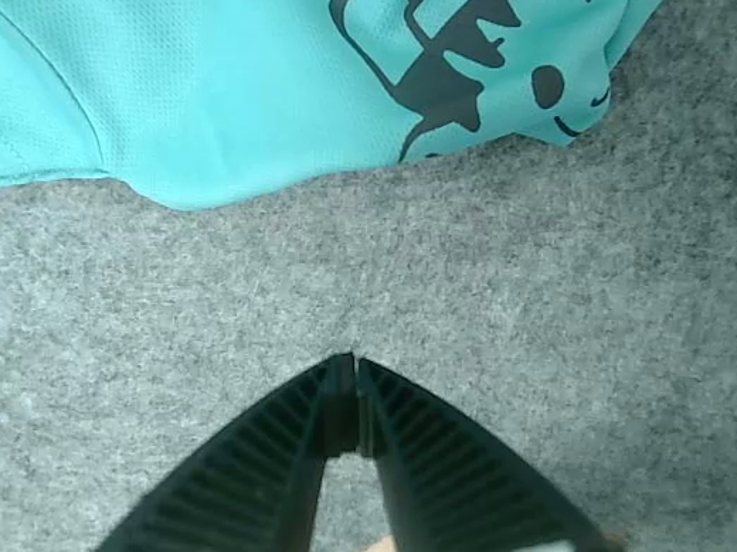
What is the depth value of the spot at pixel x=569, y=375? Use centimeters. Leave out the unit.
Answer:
21.7
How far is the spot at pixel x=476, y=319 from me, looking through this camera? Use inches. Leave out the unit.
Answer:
8.3
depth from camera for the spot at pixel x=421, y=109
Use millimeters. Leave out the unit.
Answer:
149
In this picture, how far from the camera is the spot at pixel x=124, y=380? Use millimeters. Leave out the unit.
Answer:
226
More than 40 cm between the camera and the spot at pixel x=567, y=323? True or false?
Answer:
False.
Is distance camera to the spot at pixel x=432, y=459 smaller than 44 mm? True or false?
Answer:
False.
